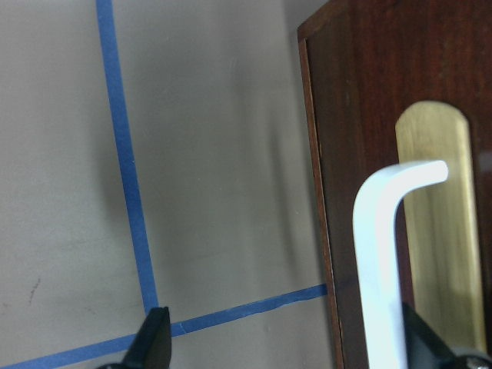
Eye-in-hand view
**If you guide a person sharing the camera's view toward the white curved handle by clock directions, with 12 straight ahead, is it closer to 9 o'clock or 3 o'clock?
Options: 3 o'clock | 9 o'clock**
3 o'clock

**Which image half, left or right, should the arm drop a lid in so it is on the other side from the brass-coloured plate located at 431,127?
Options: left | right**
left

